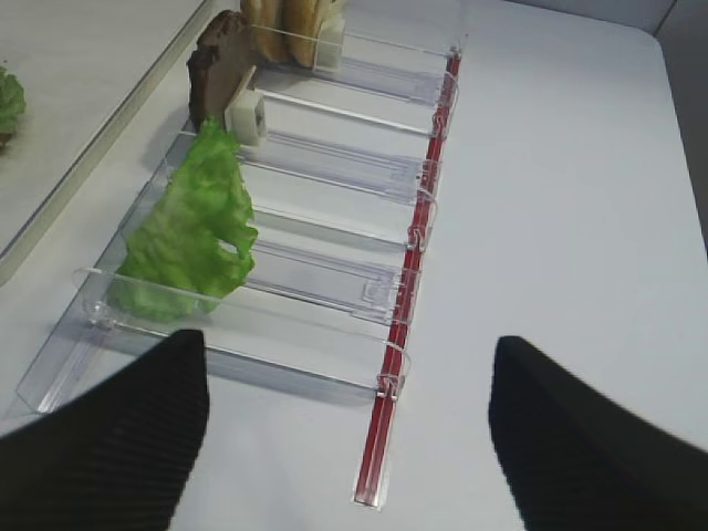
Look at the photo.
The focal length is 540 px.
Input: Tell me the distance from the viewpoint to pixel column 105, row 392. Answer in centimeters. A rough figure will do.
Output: 9 cm
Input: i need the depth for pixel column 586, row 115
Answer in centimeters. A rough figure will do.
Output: 47 cm
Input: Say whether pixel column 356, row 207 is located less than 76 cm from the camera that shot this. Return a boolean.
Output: True
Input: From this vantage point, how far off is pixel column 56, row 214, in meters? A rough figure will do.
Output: 0.35 m
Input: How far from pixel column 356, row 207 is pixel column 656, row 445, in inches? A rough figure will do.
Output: 12 in
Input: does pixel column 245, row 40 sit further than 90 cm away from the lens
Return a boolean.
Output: False
